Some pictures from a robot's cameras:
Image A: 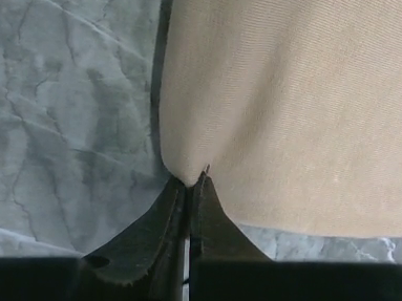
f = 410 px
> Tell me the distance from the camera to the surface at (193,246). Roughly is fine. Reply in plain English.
Looks like 9 cm.
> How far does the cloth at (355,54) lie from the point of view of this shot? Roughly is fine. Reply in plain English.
That's 14 cm.
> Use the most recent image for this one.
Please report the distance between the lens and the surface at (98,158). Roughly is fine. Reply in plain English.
Looks like 14 cm.
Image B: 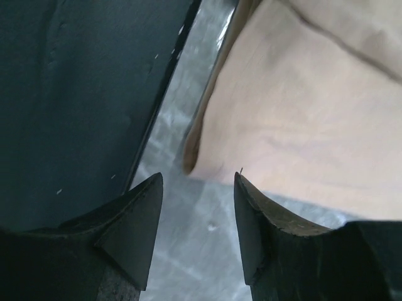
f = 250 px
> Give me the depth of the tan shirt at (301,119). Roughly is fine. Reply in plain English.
Looks like 18 cm.
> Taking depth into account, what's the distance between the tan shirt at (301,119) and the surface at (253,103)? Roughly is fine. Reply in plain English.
Close to 4 cm.
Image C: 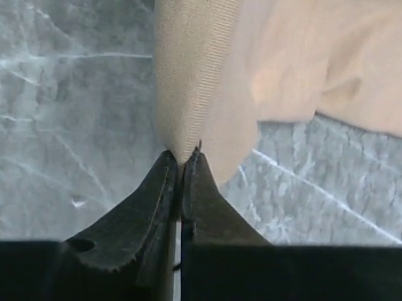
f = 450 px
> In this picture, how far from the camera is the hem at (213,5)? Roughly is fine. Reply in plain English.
Close to 13 cm.
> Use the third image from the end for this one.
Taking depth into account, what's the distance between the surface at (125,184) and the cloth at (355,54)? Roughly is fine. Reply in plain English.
About 9 cm, straight-line.
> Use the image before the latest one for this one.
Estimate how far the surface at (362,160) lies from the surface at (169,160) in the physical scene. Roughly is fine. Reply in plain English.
Best guess: 16 cm.
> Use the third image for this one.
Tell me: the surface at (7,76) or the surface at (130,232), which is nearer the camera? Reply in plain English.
The surface at (130,232) is closer.
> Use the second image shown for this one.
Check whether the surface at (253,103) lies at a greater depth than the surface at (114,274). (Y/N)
Y
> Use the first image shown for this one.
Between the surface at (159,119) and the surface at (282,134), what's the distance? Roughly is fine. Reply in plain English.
Around 4 cm.
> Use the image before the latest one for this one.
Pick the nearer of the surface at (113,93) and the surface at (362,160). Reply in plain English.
The surface at (113,93) is closest.
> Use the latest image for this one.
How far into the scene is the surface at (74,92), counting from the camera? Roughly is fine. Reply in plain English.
It's about 25 cm away.
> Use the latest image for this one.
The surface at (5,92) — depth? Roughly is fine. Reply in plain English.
Estimated at 24 cm.
